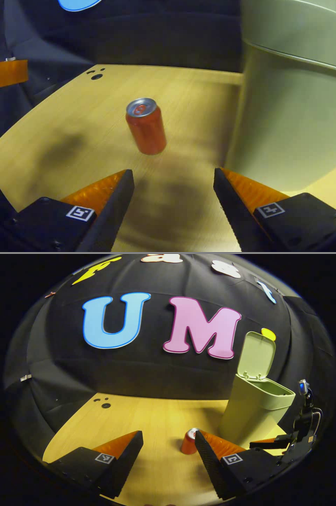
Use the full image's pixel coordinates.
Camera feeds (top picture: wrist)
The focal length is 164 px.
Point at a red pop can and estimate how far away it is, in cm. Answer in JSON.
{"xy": [147, 126], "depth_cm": 26.3}
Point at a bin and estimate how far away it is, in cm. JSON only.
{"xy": [303, 109], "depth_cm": 9.5}
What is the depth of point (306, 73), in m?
0.08
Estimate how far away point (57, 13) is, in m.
0.45
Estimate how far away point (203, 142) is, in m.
0.32
